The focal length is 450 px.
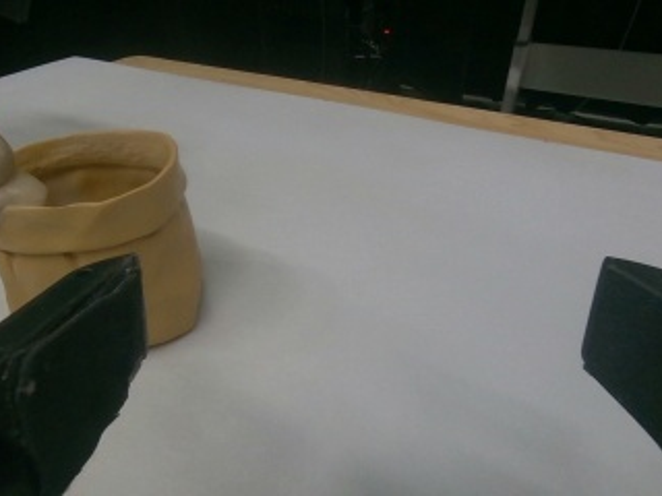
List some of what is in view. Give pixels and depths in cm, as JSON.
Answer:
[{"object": "pot", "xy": [102, 222], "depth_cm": 15.2}]

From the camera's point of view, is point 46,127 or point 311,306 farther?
point 46,127

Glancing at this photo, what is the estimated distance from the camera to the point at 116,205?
0.15 metres

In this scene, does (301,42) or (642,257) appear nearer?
(642,257)

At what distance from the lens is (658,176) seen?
30.9 cm

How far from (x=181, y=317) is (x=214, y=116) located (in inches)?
10.57

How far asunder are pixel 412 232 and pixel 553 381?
0.363 ft

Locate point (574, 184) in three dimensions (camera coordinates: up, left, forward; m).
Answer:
(0.042, -0.162, 0.303)

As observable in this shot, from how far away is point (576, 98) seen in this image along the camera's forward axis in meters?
1.57

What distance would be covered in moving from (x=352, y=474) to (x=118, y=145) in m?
0.17

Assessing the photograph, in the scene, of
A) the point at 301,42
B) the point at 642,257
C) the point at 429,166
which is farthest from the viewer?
the point at 301,42

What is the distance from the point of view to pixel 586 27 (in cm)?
149.0

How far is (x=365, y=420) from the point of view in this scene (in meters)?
0.17

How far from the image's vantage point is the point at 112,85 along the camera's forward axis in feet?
1.62

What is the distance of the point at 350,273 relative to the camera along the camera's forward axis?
235 mm

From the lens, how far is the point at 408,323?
0.677ft

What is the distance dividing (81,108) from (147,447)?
0.40 m

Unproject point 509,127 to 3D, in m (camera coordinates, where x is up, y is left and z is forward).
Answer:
(0.115, -0.170, 0.431)
